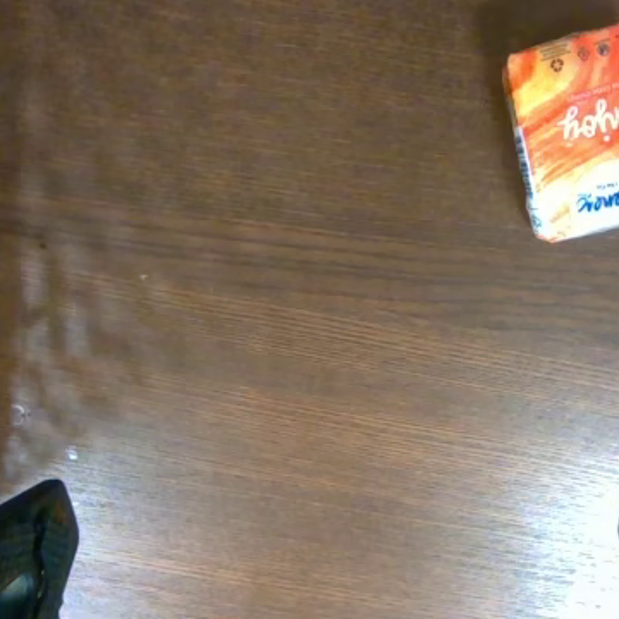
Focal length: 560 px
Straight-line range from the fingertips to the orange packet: 188 mm.
